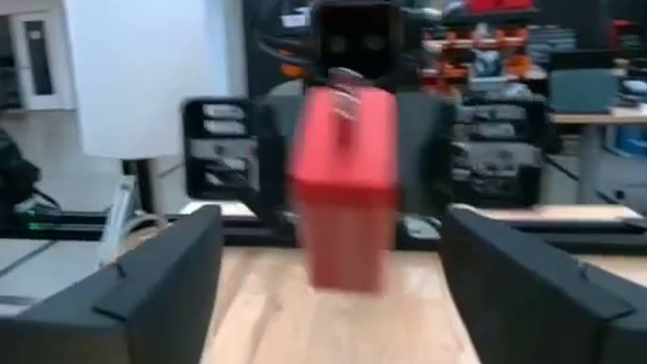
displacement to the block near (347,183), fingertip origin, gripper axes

Right by 0.6cm; up by 0.2cm; forward by 1.7cm.

